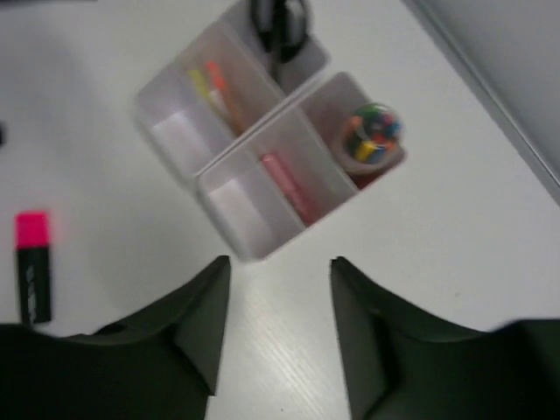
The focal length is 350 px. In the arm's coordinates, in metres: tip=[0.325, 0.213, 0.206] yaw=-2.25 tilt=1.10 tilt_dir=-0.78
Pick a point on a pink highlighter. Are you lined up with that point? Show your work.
Pink highlighter: at (31, 223)
Where the gripper would land if lowered vertically: (237, 283)
Error right in the picture ≈ -0.196 m
Error up in the picture ≈ 0.054 m
Picture right, in the arm's axes = (cos(yaw), sin(yaw)) = (cos(-2.25), sin(-2.25)) = (-0.628, -0.778)
Picture up, in the arm's axes = (-sin(yaw), cos(yaw)) = (0.778, -0.628)
Move = error right · picture right + error up · picture up = -0.196 · (-0.628, -0.778) + 0.054 · (0.778, -0.628) = (0.165, 0.119) m
New position = tip + move = (0.325, 0.213) + (0.165, 0.119) = (0.490, 0.332) m
Distance to move = √(0.165² + 0.119²) = 0.203 m
Lined up (within 0.02 m)? 0.203 ≥ 0.02, so no
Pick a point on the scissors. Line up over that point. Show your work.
Scissors: at (281, 21)
Where the gripper would land if lowered vertically: (237, 283)
Error right in the picture ≈ 0.020 m
Error up in the picture ≈ 0.213 m
Picture right, in the arm's axes = (cos(yaw), sin(yaw)) = (cos(-2.25), sin(-2.25)) = (-0.628, -0.778)
Picture up, in the arm's axes = (-sin(yaw), cos(yaw)) = (0.778, -0.628)
Move = error right · picture right + error up · picture up = 0.020 · (-0.628, -0.778) + 0.213 · (0.778, -0.628) = (0.153, -0.149) m
New position = tip + move = (0.325, 0.213) + (0.153, -0.149) = (0.478, 0.064) m
Distance to move = √(0.153² + (-0.149)²) = 0.214 m
Lined up already (within 0.02 m)? 0.214 ≥ 0.02, so no
